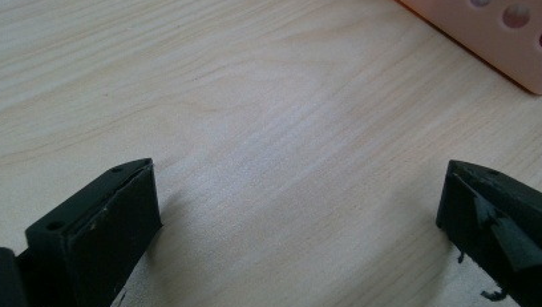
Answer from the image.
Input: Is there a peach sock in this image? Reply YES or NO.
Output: NO
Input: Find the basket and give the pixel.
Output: (496, 36)
